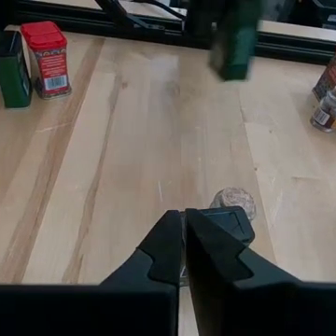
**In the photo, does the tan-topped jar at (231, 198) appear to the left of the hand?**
No.

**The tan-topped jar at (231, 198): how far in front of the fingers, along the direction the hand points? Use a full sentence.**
Only counting the approach direction, the tan-topped jar at (231, 198) is forward of the fingertip plane by 149 mm.

